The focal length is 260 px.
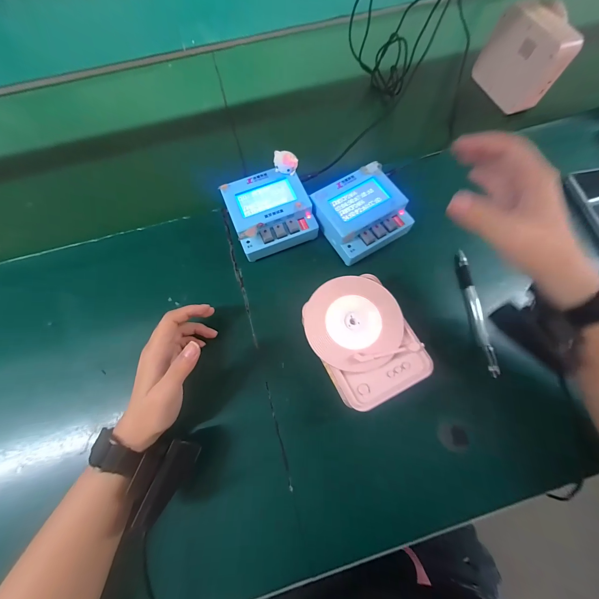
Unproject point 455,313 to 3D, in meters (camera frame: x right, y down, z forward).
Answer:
(0.199, 0.018, 0.324)

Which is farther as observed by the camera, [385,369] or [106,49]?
[106,49]

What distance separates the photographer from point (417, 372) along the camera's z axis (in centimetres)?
25.7

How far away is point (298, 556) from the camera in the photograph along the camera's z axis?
241mm

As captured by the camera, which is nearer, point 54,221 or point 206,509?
point 206,509

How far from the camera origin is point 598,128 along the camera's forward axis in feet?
1.360

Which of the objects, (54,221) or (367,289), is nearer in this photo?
(367,289)

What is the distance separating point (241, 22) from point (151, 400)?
1034mm

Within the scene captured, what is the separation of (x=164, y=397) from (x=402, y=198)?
1.122ft

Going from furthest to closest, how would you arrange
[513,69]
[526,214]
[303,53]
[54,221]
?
[303,53] > [54,221] > [513,69] > [526,214]

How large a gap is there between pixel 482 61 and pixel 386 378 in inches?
23.09

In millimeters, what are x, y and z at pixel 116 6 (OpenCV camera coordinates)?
(-475, -760, 661)

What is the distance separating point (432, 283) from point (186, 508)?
0.393 meters

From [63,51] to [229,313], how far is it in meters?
0.952

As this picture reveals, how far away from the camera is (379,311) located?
0.895 ft

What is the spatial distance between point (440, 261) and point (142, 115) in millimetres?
888

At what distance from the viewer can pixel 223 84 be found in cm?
55.3

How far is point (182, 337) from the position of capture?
30.0 cm

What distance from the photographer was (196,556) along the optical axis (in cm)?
25.1

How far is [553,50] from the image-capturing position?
1.176 ft

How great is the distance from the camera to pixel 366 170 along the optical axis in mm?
335

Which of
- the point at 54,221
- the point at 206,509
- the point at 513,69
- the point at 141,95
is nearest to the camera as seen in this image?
the point at 206,509

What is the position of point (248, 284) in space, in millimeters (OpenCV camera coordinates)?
(-70, -20, 349)
